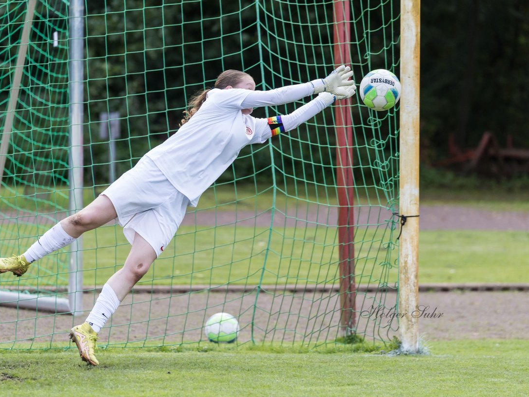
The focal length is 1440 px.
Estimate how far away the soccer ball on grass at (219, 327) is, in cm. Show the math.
Endpoints: (203, 327), (239, 327)
True size ~ 29.8 cm
Size in the image = 239 - 203 = 36 px
Distance = focal length * true size / size in the image = 1440 * 29.8 / 36 = 1192.0 cm
